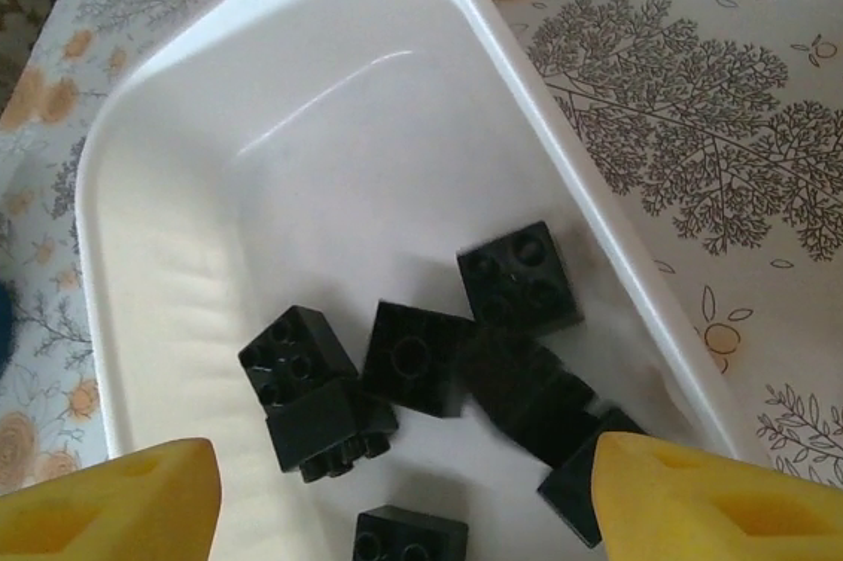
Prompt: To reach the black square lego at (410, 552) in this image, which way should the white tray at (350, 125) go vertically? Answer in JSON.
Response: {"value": "down"}

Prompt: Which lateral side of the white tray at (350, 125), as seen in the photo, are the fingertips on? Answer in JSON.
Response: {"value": "right"}

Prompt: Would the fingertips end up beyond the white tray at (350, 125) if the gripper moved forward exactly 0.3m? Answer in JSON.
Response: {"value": true}

